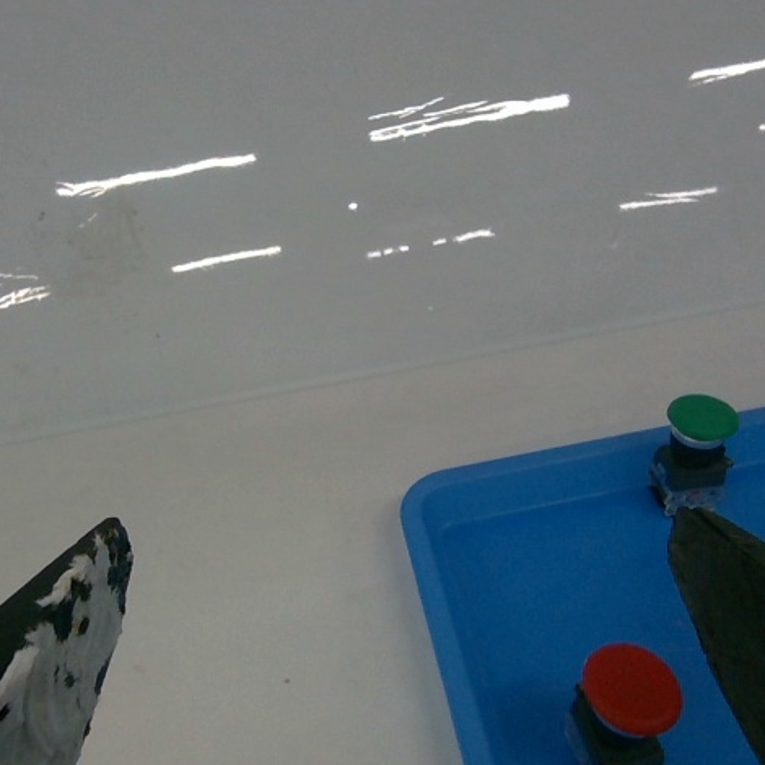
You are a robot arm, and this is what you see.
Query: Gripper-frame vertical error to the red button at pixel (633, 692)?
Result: down: 17.3 cm
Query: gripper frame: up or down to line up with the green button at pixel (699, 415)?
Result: down
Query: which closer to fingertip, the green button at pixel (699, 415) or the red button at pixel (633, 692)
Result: red button
